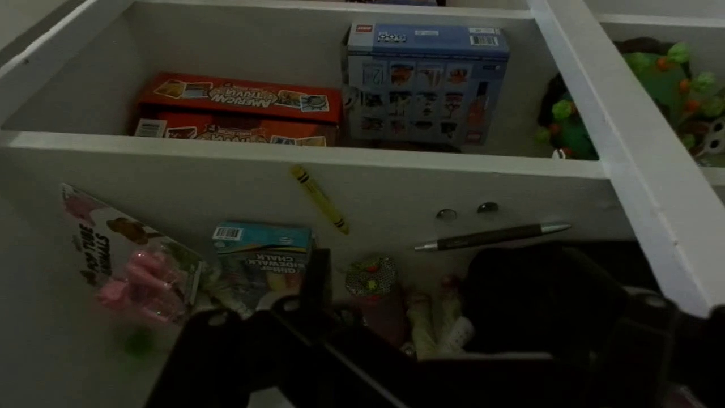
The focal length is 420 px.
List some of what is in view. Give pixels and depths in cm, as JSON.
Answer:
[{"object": "teal box", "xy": [261, 243], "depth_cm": 36.3}, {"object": "card", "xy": [103, 235], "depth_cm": 40.4}, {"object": "red box", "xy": [243, 101], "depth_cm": 57.3}, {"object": "dim blue box", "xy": [425, 85], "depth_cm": 51.3}]

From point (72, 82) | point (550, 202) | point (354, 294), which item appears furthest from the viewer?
point (72, 82)

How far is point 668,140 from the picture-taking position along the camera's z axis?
0.303 meters

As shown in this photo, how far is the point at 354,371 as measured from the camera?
0.084 meters

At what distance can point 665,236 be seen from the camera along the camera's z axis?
0.822ft

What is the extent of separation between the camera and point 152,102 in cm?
56.5

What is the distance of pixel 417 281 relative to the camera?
43.9 centimetres

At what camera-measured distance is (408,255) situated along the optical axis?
0.408m

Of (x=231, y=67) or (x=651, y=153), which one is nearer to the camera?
(x=651, y=153)

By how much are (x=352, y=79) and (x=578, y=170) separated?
11.50 inches

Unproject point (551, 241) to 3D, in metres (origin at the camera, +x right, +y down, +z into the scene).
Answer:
(0.168, 0.031, 0.375)

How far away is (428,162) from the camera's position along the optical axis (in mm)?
329

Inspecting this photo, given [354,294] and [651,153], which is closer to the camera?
[651,153]

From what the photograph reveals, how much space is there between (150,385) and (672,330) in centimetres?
65.4

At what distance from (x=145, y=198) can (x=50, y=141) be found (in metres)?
0.086

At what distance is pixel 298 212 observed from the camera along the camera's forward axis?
371 millimetres

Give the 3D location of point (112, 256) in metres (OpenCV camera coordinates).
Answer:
(-0.256, 0.050, 0.422)

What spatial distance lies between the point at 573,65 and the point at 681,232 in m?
0.205
